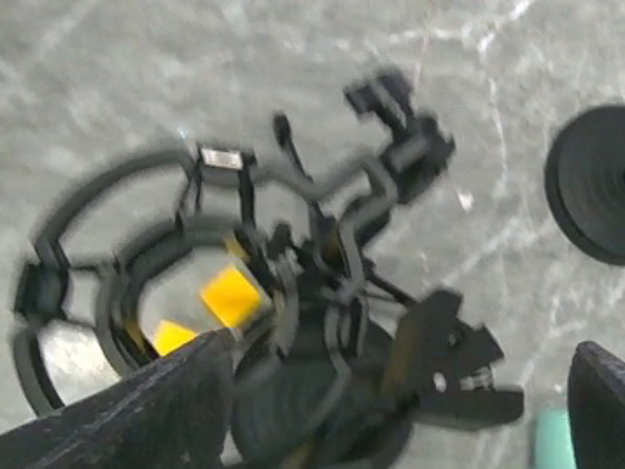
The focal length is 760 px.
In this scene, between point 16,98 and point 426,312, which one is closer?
point 426,312

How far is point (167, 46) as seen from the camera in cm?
48.5

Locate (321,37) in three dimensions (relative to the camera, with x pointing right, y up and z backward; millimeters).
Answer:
(8, 128, -501)

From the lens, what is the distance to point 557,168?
1.606 ft

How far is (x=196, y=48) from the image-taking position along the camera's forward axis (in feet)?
1.597

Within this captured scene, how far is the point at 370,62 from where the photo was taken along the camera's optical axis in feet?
1.649

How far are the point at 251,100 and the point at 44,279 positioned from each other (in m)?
0.282

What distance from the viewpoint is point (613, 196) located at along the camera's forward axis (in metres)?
0.486

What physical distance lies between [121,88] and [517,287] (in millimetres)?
273

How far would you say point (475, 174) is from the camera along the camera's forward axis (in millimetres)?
495

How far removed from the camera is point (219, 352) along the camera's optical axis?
14.1 centimetres

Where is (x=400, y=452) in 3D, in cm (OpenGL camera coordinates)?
(5.2, -12.8, -43.9)

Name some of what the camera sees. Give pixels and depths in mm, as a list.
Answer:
- black stand (323,422): 218 mm

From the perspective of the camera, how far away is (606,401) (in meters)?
0.109

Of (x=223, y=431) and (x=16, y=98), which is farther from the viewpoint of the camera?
(x=16, y=98)

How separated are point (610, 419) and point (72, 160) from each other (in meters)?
0.402

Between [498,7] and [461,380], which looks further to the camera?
[498,7]

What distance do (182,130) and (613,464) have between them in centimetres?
40.0
